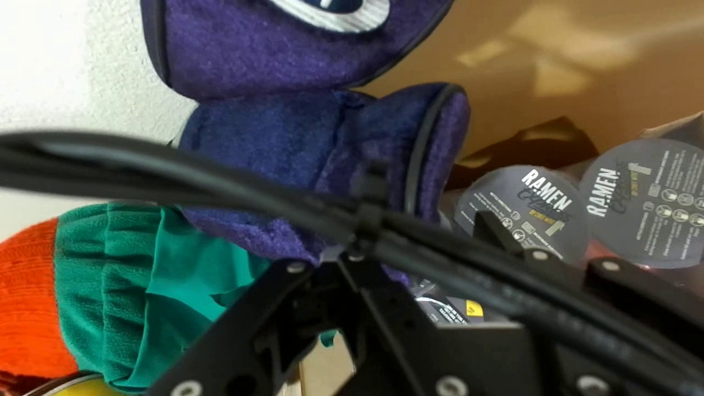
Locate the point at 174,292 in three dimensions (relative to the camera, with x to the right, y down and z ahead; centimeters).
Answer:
(-14.1, 7.3, 31.4)

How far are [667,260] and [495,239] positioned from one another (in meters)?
0.215

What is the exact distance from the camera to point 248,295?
10.7 cm

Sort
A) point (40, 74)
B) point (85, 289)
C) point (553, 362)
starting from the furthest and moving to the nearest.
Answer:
point (40, 74) → point (85, 289) → point (553, 362)

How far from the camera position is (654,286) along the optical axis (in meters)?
0.110

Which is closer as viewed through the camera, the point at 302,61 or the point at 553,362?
the point at 553,362

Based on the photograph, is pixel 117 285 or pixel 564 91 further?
pixel 564 91

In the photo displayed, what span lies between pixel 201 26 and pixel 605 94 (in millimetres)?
377

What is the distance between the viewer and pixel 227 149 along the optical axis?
19.2 cm

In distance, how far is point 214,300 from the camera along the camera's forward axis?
0.327 meters

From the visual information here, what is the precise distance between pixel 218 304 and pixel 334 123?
0.216 metres

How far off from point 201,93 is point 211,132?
2.0 centimetres

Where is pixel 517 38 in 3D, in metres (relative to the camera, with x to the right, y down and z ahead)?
(0.148, -0.146, 0.366)

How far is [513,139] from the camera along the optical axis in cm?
42.4

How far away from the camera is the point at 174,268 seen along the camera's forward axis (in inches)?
12.30

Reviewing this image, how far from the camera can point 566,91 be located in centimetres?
38.6

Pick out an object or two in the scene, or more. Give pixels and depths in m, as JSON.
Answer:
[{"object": "purple cover", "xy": [264, 143], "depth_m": 0.186}]

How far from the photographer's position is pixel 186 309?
323 millimetres
